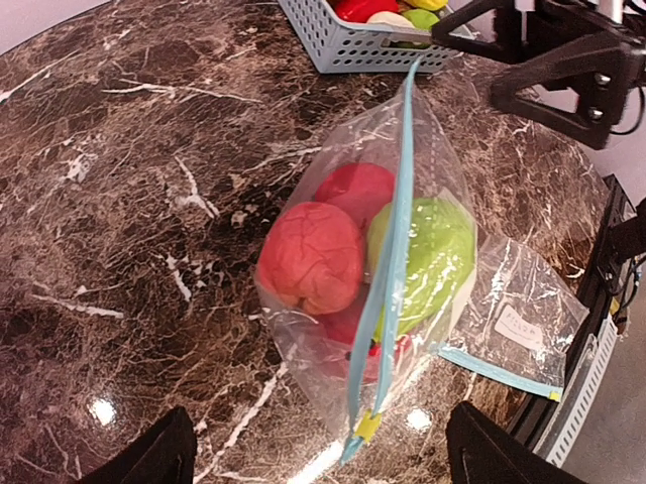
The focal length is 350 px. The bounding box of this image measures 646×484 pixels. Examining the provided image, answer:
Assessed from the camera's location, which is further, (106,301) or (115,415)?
(106,301)

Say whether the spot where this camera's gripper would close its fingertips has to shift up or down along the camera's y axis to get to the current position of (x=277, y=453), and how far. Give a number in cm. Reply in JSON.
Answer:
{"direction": "down", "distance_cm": 10.5}

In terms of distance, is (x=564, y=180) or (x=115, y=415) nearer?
(x=115, y=415)

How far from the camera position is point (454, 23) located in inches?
7.76

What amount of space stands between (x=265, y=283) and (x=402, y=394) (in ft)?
0.546

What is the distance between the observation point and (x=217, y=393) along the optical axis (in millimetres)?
234

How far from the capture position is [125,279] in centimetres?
24.1

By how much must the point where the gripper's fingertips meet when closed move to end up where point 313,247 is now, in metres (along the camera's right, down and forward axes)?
(-0.003, -0.052, 0.093)

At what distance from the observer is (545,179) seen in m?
0.432

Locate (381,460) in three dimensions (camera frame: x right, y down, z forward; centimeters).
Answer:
(5.5, 18.1, 24.6)

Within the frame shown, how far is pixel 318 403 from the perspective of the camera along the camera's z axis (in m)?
0.251

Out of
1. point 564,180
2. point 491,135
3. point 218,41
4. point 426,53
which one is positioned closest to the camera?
point 218,41

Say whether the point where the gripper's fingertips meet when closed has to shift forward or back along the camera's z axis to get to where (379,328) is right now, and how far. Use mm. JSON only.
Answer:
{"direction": "forward", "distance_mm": 63}

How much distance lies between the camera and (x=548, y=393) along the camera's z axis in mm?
302

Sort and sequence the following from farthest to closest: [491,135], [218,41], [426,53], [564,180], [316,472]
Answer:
[564,180], [491,135], [426,53], [218,41], [316,472]

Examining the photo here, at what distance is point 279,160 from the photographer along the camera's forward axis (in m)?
0.313

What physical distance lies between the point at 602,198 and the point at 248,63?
632 millimetres

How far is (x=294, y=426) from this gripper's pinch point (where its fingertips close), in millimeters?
172

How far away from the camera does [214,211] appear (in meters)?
0.280

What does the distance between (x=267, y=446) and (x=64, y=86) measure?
0.399 metres

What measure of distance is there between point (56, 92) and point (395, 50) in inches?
15.04

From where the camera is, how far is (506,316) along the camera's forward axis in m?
0.327

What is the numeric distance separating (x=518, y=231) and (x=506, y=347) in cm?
14.6

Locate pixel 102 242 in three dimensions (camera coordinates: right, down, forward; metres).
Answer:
(-0.171, -0.001, 0.244)

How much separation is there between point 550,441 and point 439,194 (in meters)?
0.342

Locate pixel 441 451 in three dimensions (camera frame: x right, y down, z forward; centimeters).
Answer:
(11.6, 18.9, 26.1)

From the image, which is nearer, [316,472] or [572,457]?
[316,472]
